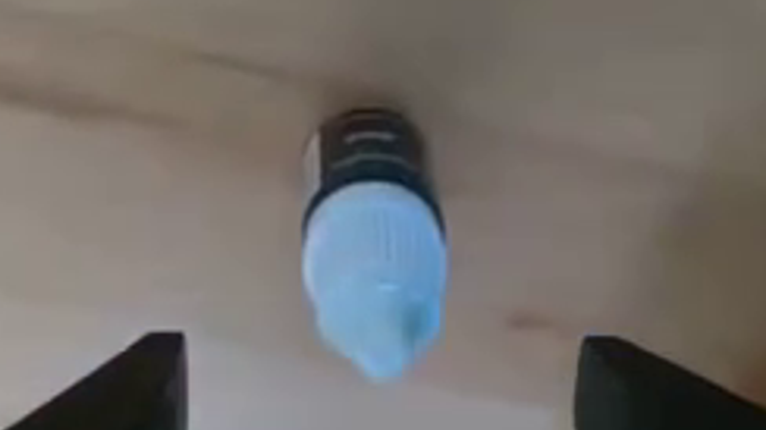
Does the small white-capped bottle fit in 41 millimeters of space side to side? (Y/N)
Y

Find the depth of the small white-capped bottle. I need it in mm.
Depth: 121 millimeters.

